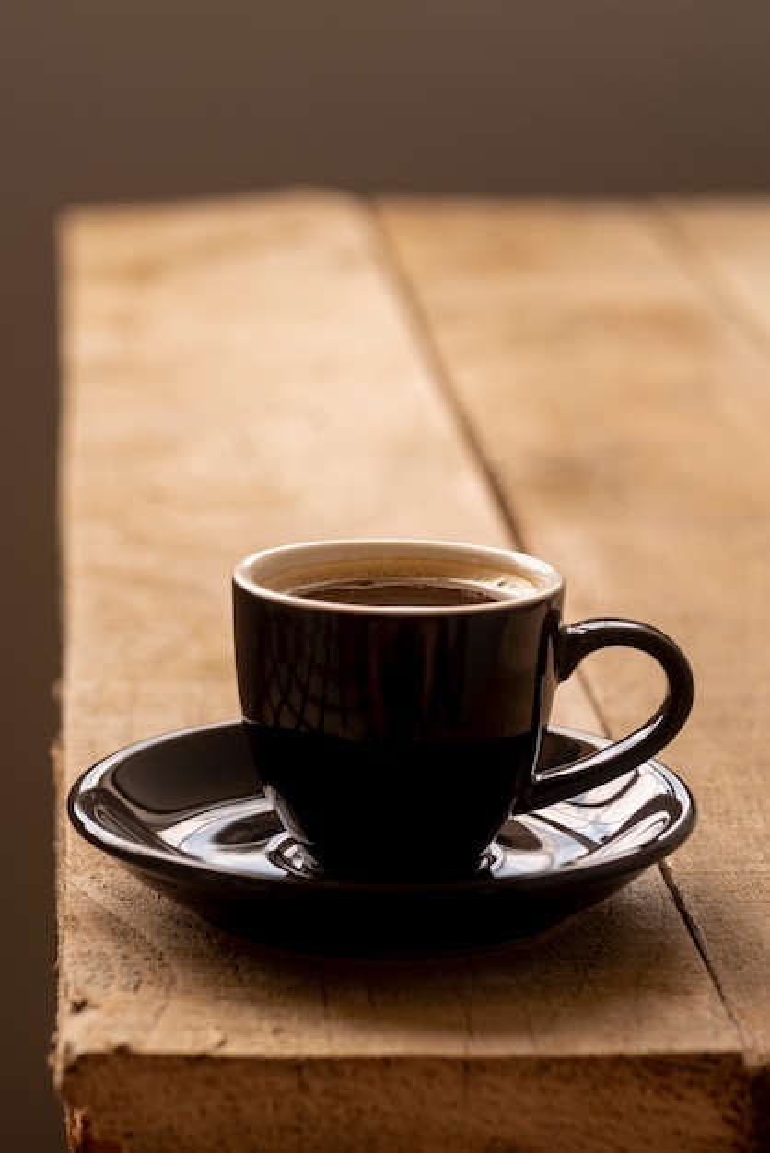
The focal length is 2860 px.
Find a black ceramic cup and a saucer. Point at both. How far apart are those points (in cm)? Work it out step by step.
Black ceramic cup: pixel (419, 698), depth ≈ 53.6 cm
Saucer: pixel (284, 903), depth ≈ 52.1 cm
Difference in the image plane ≈ 4.4 cm
Depth difference = 53.6 − 52.1 = 1.5 cm
Straight-line distance = √(difference in the image plane² + depth difference²) = √(4.4² + 1.5²) = 4.6 cm
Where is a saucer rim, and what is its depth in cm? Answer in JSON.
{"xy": [332, 885], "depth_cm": 52.0}
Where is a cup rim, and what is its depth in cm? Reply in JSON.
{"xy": [395, 547], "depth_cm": 57.8}
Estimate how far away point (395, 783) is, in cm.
54.1
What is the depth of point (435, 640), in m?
0.536
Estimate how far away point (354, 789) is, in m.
0.543
